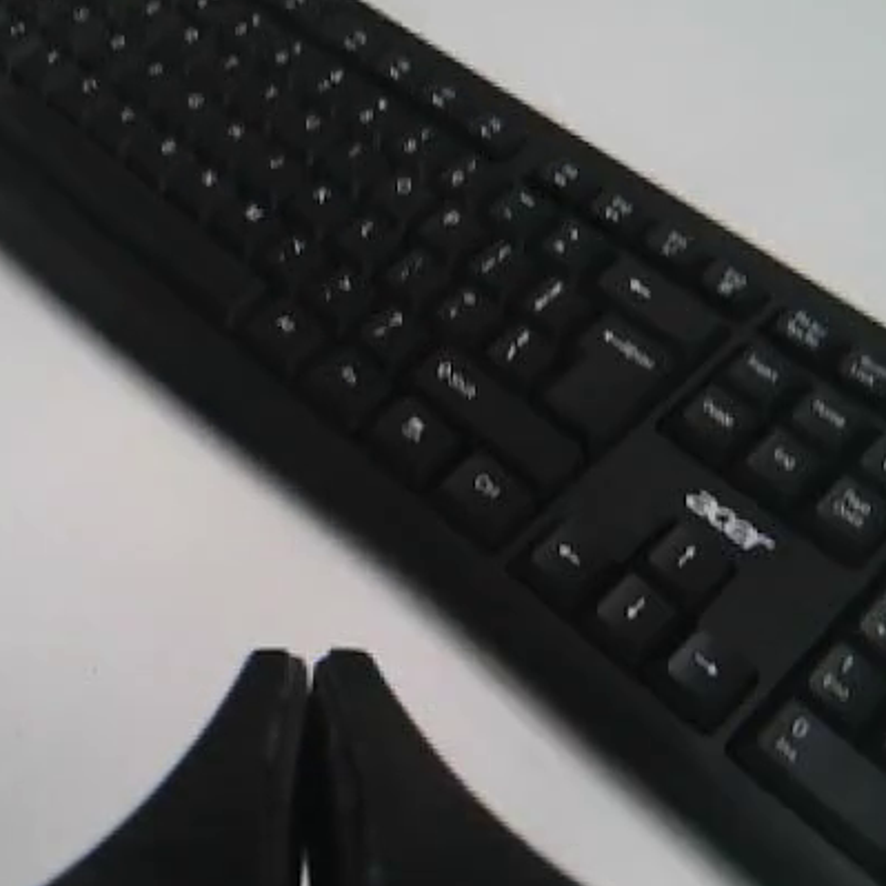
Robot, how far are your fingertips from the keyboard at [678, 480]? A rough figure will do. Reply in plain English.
From the fingertips, the distance to the keyboard at [678, 480] comes to 17 centimeters.

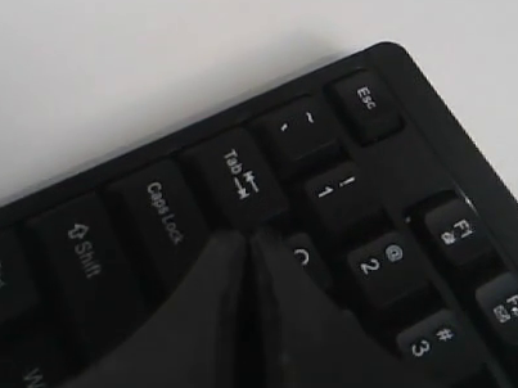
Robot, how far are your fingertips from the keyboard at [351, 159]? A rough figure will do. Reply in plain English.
From the fingertips, the distance to the keyboard comes to 5 centimeters.

